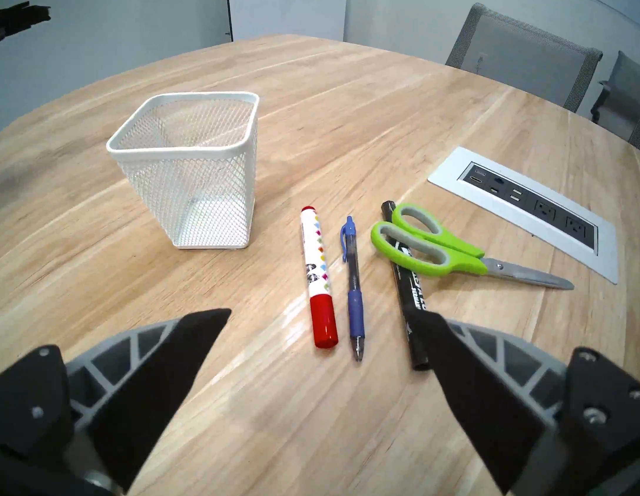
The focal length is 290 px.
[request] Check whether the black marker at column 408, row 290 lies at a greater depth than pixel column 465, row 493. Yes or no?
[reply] yes
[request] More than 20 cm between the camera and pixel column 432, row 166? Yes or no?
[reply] yes
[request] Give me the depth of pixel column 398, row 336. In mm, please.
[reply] 213
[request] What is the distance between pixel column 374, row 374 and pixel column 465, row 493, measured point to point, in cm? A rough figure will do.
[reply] 9
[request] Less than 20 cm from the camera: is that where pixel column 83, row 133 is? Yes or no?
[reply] no
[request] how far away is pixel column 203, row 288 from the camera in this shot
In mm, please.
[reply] 231
